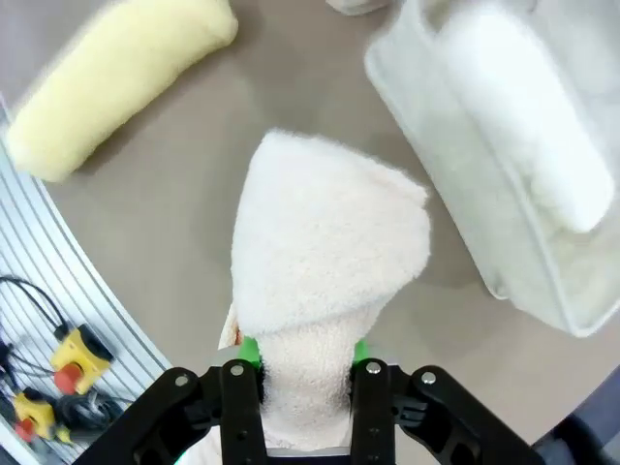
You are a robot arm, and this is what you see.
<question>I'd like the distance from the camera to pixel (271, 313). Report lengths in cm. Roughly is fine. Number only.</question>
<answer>11</answer>
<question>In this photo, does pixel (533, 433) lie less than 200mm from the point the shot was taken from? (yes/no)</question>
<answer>no</answer>
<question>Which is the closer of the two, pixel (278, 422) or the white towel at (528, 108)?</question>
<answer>pixel (278, 422)</answer>
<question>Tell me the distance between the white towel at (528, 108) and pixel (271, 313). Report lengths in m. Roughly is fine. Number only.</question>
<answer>0.23</answer>
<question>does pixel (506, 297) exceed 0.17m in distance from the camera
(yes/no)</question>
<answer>yes</answer>
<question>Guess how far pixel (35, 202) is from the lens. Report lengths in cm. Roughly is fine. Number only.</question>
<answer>42</answer>
